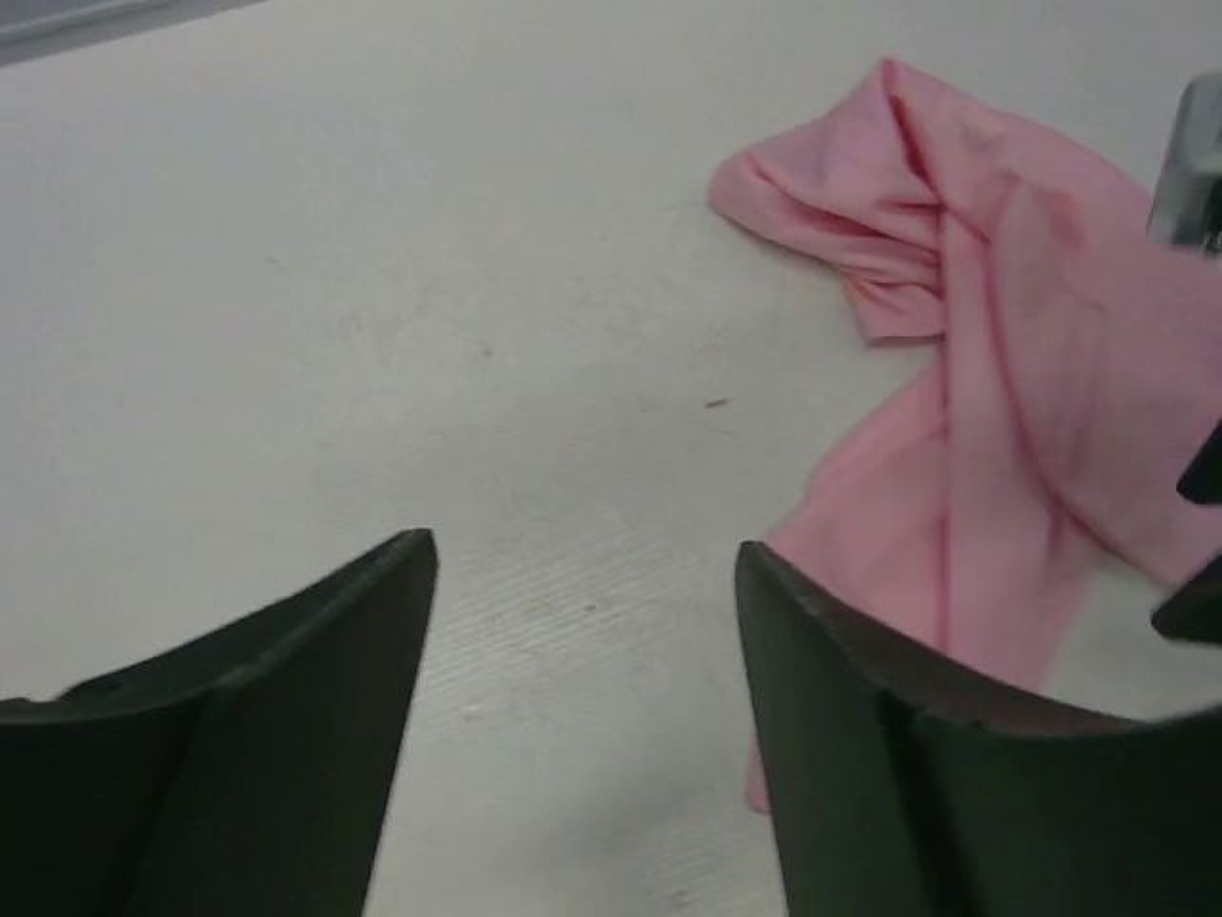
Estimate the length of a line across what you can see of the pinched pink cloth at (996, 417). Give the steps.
Actual span ≈ 31.7 cm
Edge pixels: (938, 81), (1041, 674)
Apparent span = √((1041 - 938)² + (674 - 81)²) = 602 px
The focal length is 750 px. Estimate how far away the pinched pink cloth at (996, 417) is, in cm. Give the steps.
Distance from the camera = focal length × actual span / apparent span = 750 × 31.7 / 602 = 39.5 cm
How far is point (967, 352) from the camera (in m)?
0.396
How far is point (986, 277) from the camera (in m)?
0.404
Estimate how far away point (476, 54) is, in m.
0.458
